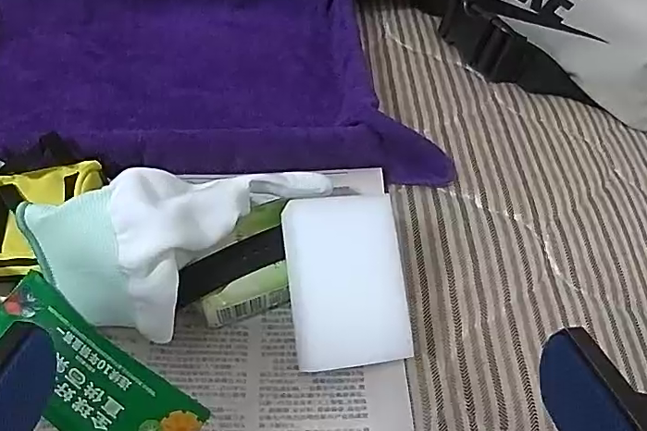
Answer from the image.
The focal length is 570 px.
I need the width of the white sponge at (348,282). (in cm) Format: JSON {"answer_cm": 5}
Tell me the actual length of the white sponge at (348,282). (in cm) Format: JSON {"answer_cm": 8}
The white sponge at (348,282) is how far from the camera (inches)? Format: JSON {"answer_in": 10}
